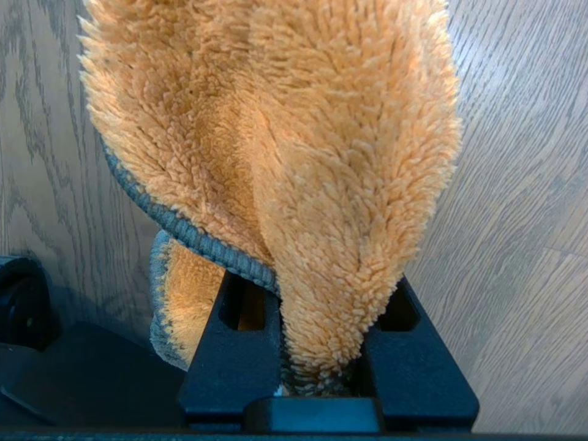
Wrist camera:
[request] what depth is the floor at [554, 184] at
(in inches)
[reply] 17.2
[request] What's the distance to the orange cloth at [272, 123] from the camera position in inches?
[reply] 2.7
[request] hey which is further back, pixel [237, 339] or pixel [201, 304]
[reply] pixel [201, 304]
